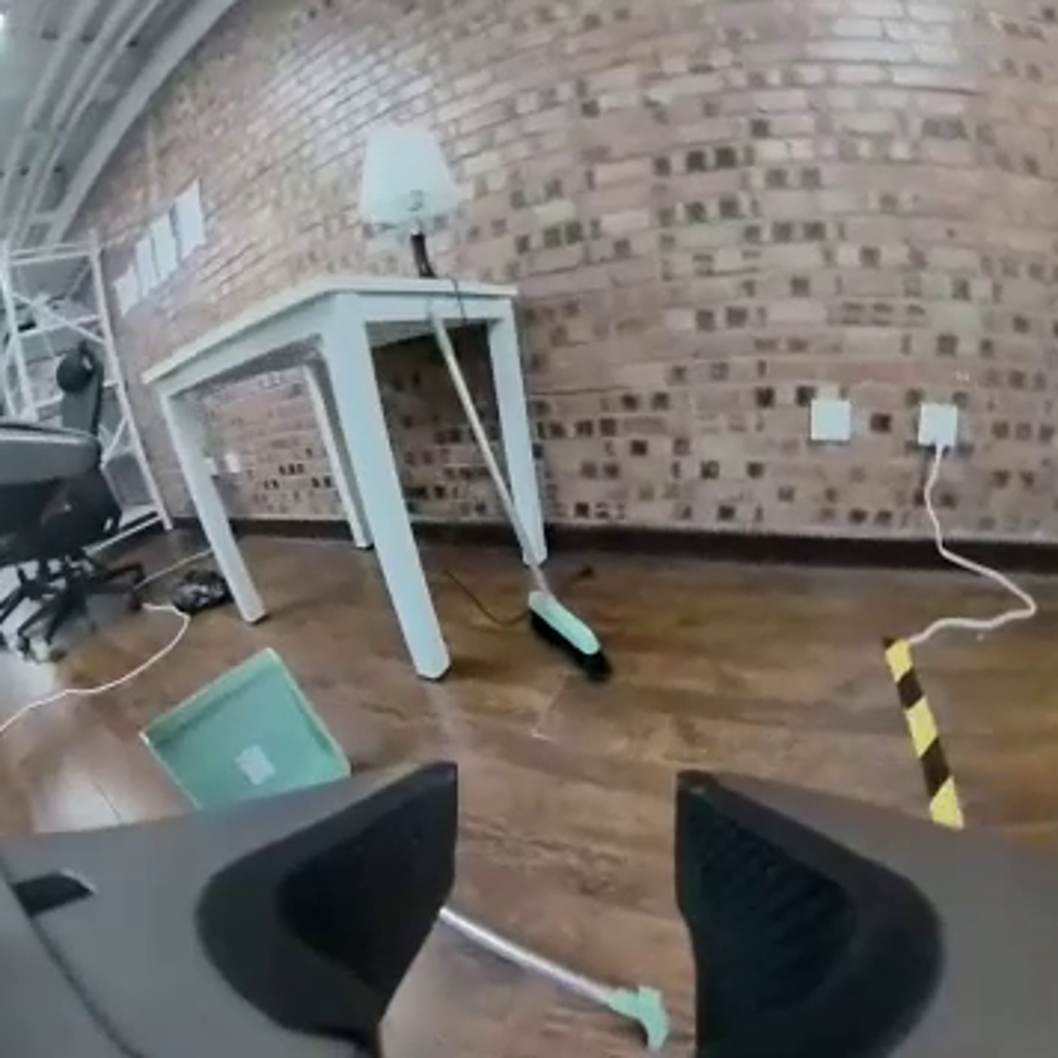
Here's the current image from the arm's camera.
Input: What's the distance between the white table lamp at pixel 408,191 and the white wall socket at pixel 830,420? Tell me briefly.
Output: Straight line: 99.3cm.
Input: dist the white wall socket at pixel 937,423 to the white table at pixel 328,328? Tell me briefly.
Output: 118.0cm or so.
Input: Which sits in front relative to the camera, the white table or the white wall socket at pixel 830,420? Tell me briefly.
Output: The white table sits closer.
